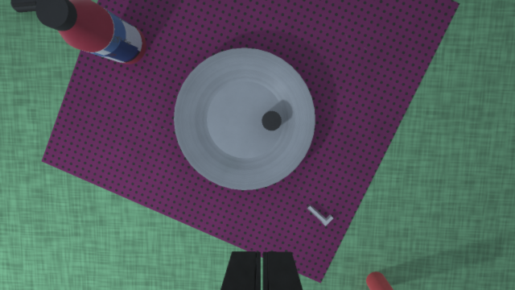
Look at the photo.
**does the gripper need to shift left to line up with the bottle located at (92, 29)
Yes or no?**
Yes.

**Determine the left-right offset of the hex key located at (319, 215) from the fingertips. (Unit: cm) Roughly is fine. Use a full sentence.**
The left/right displacement of the hex key located at (319, 215) relative to the tool tip is 8 cm right.

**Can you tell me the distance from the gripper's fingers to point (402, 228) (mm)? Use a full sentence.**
The Euclidean distance from the gripper fingertips to point (402, 228) is 385 mm.

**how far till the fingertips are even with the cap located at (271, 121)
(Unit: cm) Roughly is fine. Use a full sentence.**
The gripper's remaining advance to be level with the cap located at (271, 121) is 29 cm.

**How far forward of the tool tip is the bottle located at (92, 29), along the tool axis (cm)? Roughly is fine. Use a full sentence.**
The fingertips would come level with the bottle located at (92, 29) after a forward move of 21 cm.

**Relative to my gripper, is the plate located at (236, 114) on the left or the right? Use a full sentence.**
To reach the plate located at (236, 114), the hand has to go left.

